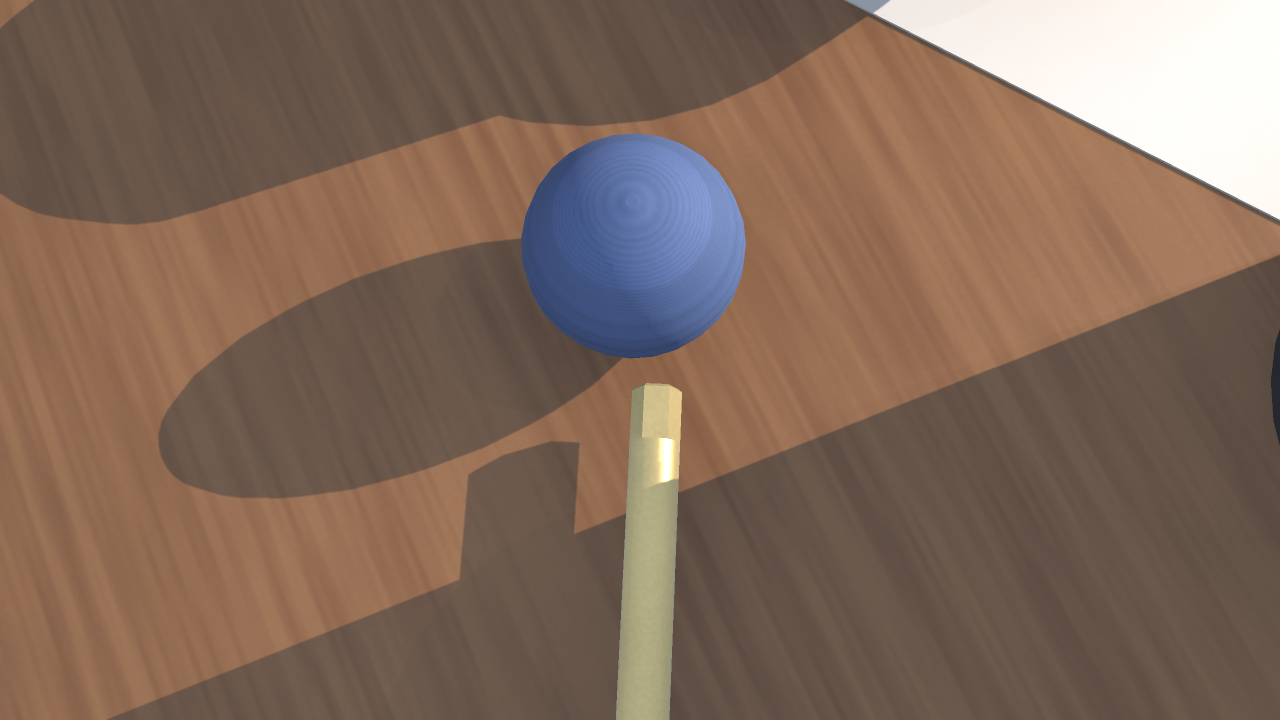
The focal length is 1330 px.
How far away does the ball at 633,245 sit from the point where this was shot? I need it in millimetres. Just the number.
218
How far away does the point at 580,293 sit from the point where this was shot? I need it in millimetres. Just the number.
223
How far away does the point at 45,700 sit from the point where this was shot? I need it in millimetres. Just the number.
236
